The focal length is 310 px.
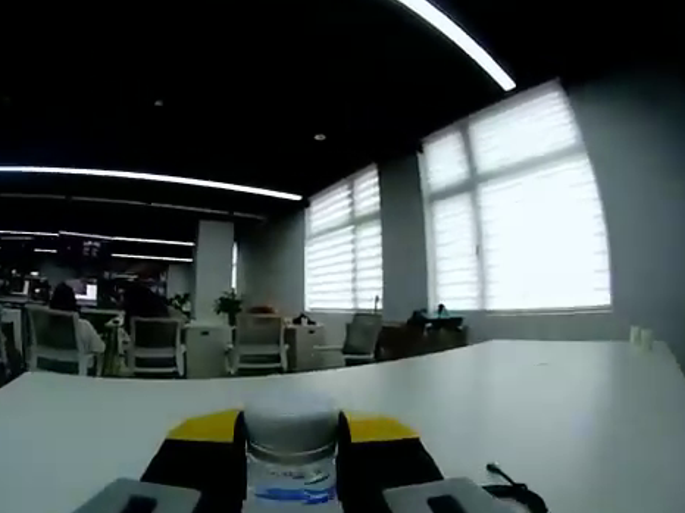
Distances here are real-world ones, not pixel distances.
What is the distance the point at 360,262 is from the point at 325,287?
2.809 feet

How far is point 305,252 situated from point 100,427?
497.9 centimetres

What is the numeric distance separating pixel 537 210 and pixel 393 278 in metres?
1.878

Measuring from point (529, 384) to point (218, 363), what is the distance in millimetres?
2699

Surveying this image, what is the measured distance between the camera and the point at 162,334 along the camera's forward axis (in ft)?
7.535

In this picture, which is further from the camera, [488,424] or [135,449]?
[488,424]

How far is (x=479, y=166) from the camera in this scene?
290.5 cm

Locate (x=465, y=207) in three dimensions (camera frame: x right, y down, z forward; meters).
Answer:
(1.287, -0.503, 3.038)

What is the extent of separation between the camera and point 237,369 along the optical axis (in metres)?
2.673

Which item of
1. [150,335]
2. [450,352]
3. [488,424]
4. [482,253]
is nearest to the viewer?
[488,424]

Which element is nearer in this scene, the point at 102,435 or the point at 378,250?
the point at 102,435

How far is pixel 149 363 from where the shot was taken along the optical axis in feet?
7.192

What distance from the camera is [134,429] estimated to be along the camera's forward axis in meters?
0.399

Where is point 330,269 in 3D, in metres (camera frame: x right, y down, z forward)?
(-0.191, 0.203, 4.753)

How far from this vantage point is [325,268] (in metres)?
4.842

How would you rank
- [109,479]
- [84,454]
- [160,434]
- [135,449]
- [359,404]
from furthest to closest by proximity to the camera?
[359,404] > [160,434] > [135,449] > [84,454] > [109,479]

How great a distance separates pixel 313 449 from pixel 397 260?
143.76 inches

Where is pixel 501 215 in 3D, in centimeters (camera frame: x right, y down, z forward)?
(152.9, -39.3, 266.7)

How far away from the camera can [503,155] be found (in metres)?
2.661

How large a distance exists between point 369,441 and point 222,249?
564.3cm

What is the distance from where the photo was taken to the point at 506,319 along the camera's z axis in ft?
8.137

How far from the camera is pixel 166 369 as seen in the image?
2.265m

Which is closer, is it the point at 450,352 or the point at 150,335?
the point at 450,352
